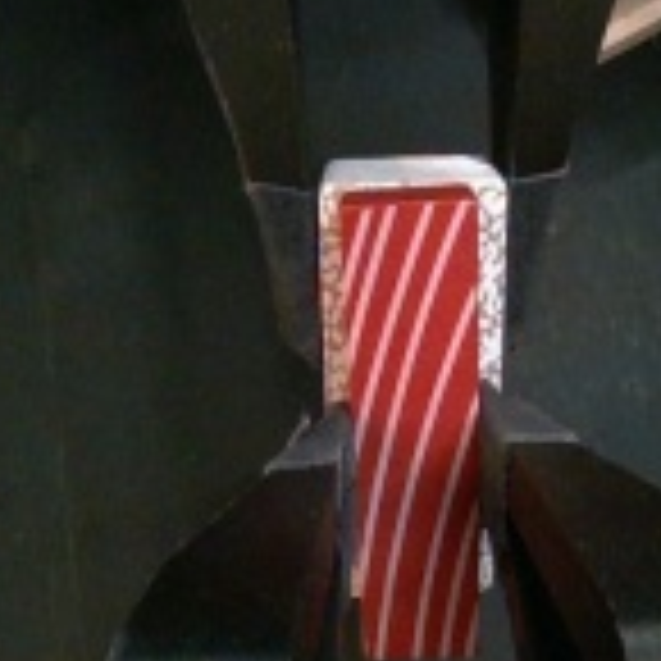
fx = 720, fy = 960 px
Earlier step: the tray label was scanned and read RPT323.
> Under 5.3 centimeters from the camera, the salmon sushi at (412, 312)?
no
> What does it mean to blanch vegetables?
Boil briefly, then cool in ice water.
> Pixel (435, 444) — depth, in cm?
13.0 centimeters
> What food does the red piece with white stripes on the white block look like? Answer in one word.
Sushi
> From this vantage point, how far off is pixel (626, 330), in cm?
28.2 centimeters
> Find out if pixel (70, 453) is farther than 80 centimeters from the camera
no
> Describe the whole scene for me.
A red slab with curved white stripes lies on a white block, looking like a piece of toy sushi. Dark gripper jaws are around it, with a dark greenish surface behind. A bit of something tan shows in the top right corner.
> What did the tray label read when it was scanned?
It read RPT323.
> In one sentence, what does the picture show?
The picture shows a red and white piece that looks like toy sushi between dark gripper jaws over a dark surface.
